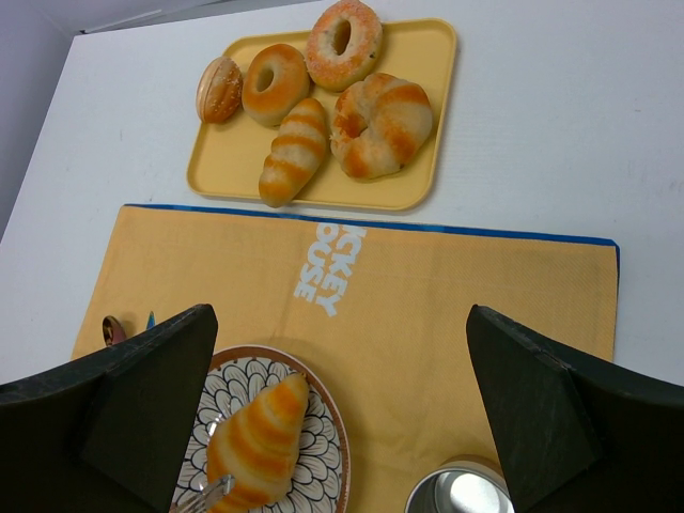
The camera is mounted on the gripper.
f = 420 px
(1) Please report the distance between the fingertips and the bread at <300, 144>. Use mm.
Solution: 317 millimetres
(2) Along the approach direction, how far is the smaller croissant at <254, 444> past the fingertips (mm)?
Solution: 27 millimetres
(3) What distance lies between the yellow tray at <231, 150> and the tips of the gripper (mm)?
Solution: 419 millimetres
(4) Relative to my gripper, is the smaller croissant at <254, 444> on the left or the right?
Solution: Left
